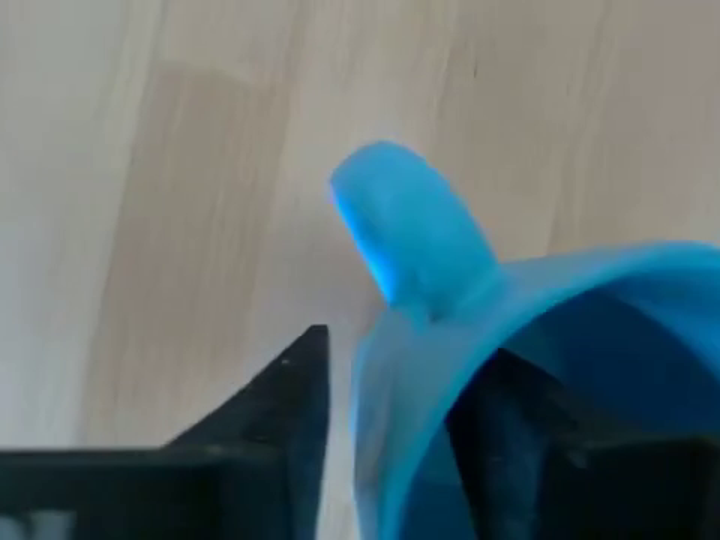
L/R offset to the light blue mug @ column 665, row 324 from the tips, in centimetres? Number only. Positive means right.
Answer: 6.3
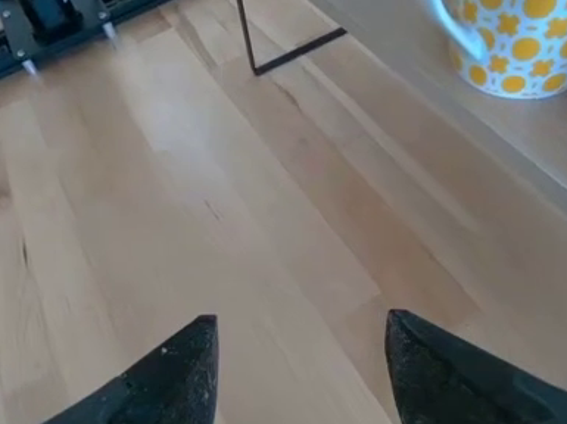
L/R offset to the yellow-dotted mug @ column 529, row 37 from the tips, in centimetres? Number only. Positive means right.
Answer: 10.2
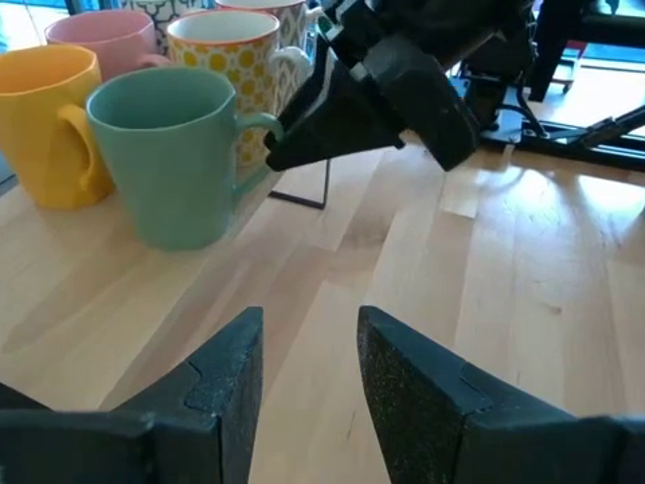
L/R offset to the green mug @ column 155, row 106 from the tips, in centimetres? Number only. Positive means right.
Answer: -9.0
